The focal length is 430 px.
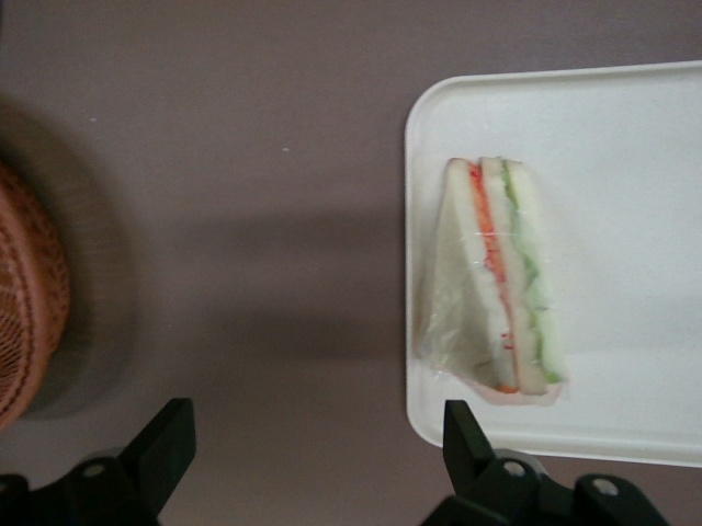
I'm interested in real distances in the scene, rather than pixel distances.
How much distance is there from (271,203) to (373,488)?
10.01 inches

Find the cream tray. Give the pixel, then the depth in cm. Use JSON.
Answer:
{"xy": [636, 132], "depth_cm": 25.9}

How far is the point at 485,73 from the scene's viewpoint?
0.873ft

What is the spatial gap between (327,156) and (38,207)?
0.222 metres

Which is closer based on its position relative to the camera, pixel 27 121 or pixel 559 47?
pixel 559 47

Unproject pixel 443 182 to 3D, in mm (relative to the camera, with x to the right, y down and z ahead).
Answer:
(60, -58, 285)

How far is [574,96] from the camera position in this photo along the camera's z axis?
0.853ft

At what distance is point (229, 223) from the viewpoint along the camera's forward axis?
1.055 ft

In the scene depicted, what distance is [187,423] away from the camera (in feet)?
0.466

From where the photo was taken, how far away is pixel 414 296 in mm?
309

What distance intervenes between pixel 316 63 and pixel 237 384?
258 millimetres

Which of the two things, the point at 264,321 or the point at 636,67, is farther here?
the point at 264,321

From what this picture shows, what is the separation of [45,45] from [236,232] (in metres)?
0.192

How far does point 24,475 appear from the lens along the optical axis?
0.431 m

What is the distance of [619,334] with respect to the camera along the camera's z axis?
0.293 metres

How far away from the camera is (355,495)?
369mm

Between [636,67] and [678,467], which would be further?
[678,467]

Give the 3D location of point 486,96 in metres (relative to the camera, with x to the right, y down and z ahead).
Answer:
(0.084, -0.109, 0.268)

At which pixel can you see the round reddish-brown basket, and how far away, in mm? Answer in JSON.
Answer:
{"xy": [27, 307], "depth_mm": 298}

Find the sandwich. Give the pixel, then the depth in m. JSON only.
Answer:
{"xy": [496, 279], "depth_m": 0.253}
